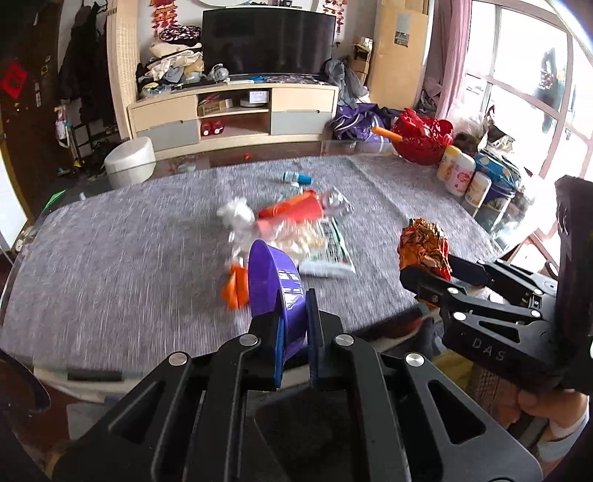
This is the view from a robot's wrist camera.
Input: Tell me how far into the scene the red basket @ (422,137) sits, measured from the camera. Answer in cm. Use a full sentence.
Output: The red basket @ (422,137) appears at a camera distance of 50.0 cm.
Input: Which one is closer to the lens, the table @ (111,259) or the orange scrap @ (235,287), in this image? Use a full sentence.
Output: Between the orange scrap @ (235,287) and the table @ (111,259), the nearer to the camera turns out to be the orange scrap.
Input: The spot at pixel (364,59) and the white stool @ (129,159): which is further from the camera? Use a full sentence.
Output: Of the spot at pixel (364,59) and the white stool @ (129,159), the one sitting further away is the spot at pixel (364,59).
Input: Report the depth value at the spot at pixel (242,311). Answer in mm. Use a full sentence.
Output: In this image, the depth of the spot at pixel (242,311) is roughly 233 mm.
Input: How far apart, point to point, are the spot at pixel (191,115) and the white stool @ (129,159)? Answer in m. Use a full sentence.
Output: The direct distance between the spot at pixel (191,115) and the white stool @ (129,159) works out to 0.556 m.
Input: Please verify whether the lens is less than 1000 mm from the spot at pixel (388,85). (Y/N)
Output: N
